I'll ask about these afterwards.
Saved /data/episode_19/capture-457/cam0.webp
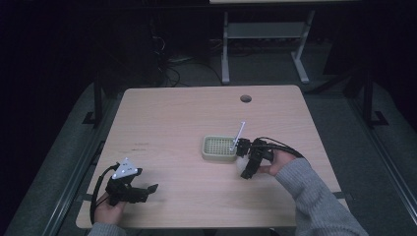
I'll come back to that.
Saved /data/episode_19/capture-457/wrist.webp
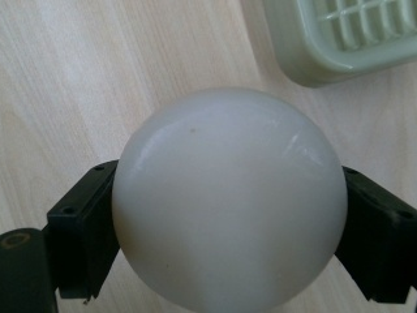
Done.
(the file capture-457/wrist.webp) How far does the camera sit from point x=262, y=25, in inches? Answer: The camera is 5.6 inches from point x=262, y=25.
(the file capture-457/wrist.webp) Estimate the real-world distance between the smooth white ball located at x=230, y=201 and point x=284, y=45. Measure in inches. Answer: 3.2 inches
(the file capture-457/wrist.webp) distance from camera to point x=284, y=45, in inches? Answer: Approximately 4.8 inches.
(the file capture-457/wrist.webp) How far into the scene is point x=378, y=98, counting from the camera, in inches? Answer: 5.8 inches.
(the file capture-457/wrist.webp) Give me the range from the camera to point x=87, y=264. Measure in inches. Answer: Maybe 2.6 inches.
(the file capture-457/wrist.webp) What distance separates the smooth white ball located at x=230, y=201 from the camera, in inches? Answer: Its depth is about 2.8 inches.
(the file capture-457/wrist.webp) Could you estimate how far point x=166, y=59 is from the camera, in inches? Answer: 5.5 inches, roughly.
